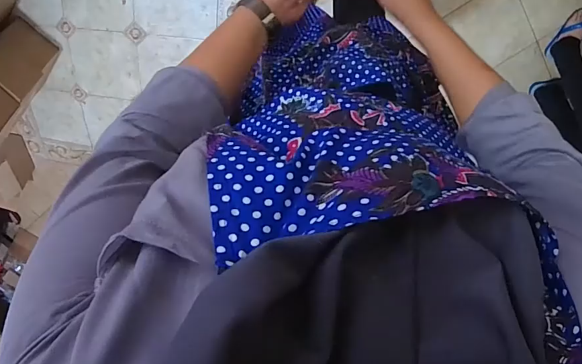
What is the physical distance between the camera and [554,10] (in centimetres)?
111.4

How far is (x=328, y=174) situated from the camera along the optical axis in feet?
0.761

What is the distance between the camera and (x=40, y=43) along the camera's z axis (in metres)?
1.312

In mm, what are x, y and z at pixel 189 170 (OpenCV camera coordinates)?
(-60, -5, 234)

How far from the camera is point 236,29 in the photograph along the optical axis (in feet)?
1.343

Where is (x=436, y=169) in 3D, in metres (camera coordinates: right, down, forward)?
(0.080, -0.005, 0.216)

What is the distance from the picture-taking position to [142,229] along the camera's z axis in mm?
192

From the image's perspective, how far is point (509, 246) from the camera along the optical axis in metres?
0.191

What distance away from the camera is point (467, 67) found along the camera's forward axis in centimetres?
40.7

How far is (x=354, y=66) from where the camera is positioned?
1.388 feet

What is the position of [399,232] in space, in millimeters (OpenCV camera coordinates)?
(58, 29, 216)

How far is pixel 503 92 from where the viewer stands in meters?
0.385
